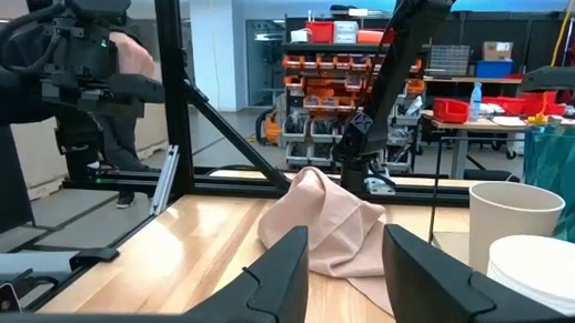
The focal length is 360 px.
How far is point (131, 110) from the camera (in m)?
0.39
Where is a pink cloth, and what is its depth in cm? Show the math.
Location: (344, 220)
Edges: (322, 273), (361, 201)
Span in pixels = sqrt((361 - 322)^2 + (273 - 201)^2) = 82 px
True span: about 11.9 cm
Depth = focal length * true span / span in pixels = 360 * 11.9 / 82 = 52.2 cm
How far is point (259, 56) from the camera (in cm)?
512.0
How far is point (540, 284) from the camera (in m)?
0.22
